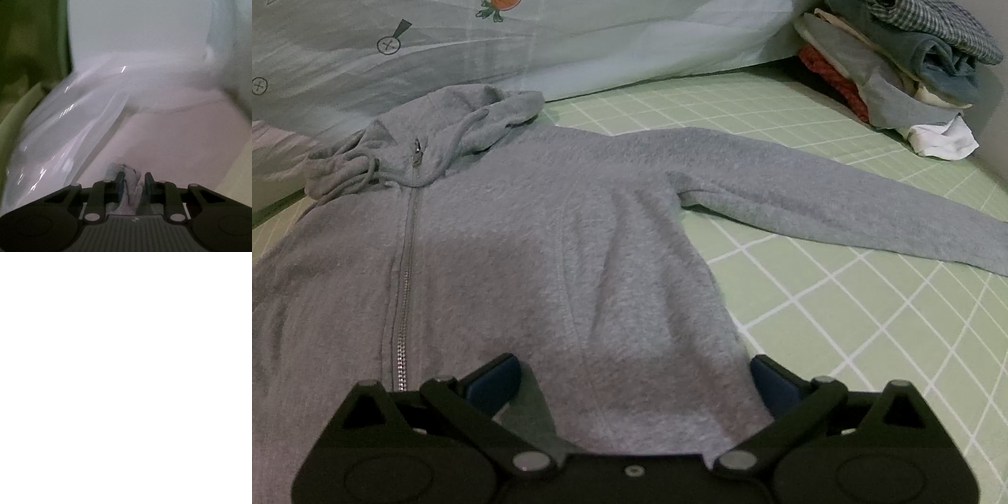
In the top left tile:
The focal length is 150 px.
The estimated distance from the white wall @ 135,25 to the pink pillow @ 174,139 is 23.4 cm.
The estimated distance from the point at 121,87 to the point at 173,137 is 12.9 cm.
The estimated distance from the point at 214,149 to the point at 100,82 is 23.9 cm.
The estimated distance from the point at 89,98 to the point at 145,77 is 11.8 cm.
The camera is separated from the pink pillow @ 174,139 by 23.9 cm.
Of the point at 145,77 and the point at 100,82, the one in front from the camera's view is the point at 100,82.
